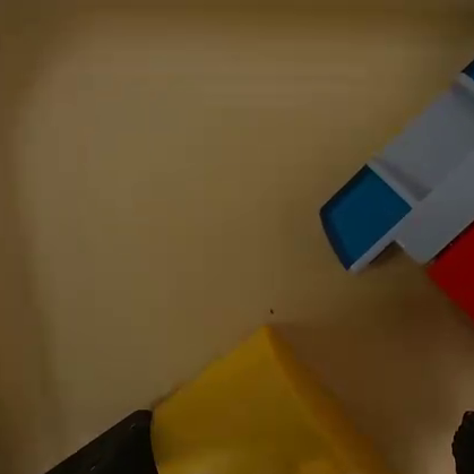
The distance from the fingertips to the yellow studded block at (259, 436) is 1.6 cm.
